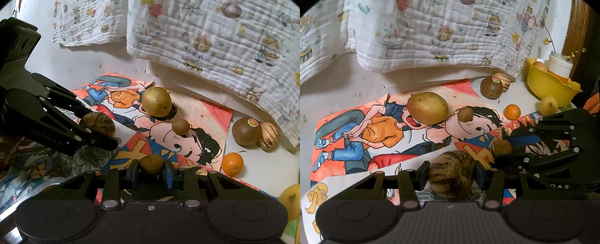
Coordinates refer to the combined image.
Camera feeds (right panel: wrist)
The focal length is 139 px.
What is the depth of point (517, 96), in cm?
35.9
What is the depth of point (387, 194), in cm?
14.0
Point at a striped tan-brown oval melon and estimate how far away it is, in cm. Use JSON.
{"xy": [451, 173], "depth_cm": 12.2}
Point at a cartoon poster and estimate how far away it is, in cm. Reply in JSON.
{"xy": [379, 131], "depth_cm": 20.8}
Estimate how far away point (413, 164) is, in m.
0.178
